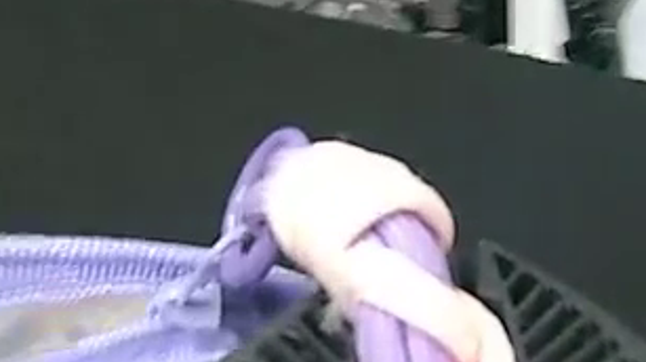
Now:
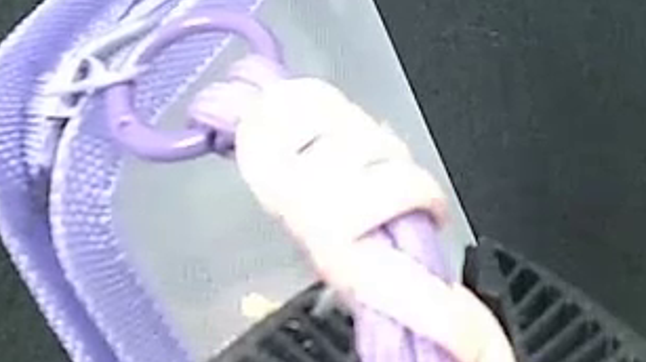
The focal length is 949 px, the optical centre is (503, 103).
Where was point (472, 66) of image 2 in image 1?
[16, 170]
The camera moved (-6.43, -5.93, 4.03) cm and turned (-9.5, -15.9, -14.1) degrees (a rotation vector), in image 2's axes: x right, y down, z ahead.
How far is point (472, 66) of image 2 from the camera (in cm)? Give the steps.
Same point in image 1: (16, 170)
Lens distortion: small
Without the rotation = (16, 170) rotated by (9.5, 15.9, 14.1) degrees = (326, -66)
Disparity in x = 326 - 472 = -146 px
Pixels from centre = 326 - 503 = -177 px
Depth = (focal length · move right - pixels from centre · move ahead) / disparity = (949 · (-6.43) - (-177) · 4.03) / (-146) = (-6102.07 - (-713.31)) / (-146) = -5388.76 / (-146) = 36.9 cm
